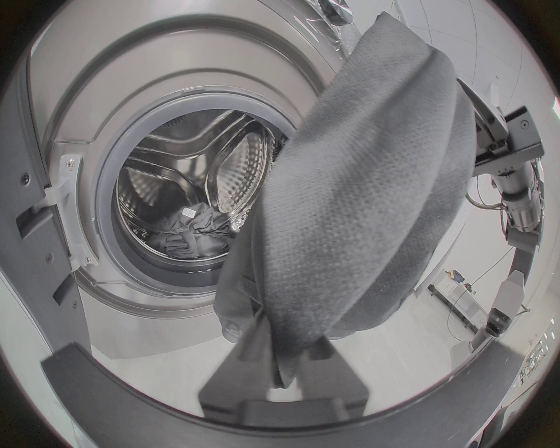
How far are the steel drum at (x=192, y=170) and the spot at pixel (x=216, y=221) from each other?
Approximately 162 mm
depth check: the spot at pixel (x=189, y=257) vs the steel drum at (x=192, y=170), which is farther
The steel drum at (x=192, y=170)
Roughly how far is the spot at pixel (x=189, y=257) from the spot at pixel (x=244, y=172) in the actual scene?
Approximately 328 mm
Is the distance from the camera to the spot at pixel (x=244, y=172) greater than the distance to the spot at pixel (x=216, y=221)? Return a boolean.
True
From the camera's point of view, which is nearer: the spot at pixel (x=216, y=247) or the spot at pixel (x=150, y=278)?
The spot at pixel (x=150, y=278)
Give me the depth of the spot at pixel (x=214, y=127).
Approximately 351 mm
At what distance from the camera does the spot at pixel (x=202, y=132) appear?
Approximately 337 mm
